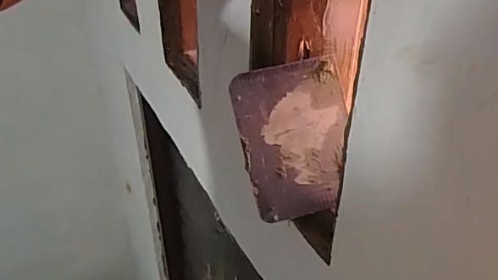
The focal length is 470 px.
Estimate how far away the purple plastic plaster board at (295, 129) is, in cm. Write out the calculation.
Opposite edges: (277, 65), (311, 214)
True size ~ 14.6 cm
Apparent size = sqrt((311 - 277)**2 + (214 - 65)**2) = 153 px
Depth = focal length * true size / apparent size = 470 * 14.6 / 153 = 44.8 cm
